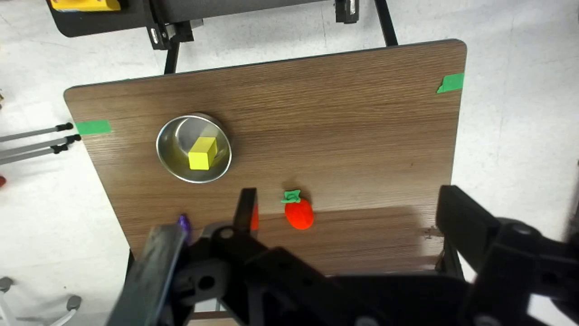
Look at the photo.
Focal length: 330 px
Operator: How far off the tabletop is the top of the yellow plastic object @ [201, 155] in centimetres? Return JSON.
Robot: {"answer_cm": 5.7}
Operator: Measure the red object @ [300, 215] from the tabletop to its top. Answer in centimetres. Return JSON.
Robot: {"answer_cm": 5.2}
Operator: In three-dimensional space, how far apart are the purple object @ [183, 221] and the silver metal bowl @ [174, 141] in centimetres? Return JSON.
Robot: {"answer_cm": 17.2}
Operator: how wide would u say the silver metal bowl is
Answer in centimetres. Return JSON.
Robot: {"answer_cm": 11.6}
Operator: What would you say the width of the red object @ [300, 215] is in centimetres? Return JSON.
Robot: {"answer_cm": 4.7}
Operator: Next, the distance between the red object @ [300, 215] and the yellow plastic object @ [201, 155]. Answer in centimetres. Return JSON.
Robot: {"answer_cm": 19.7}
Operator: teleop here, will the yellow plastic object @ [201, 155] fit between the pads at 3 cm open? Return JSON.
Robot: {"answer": false}
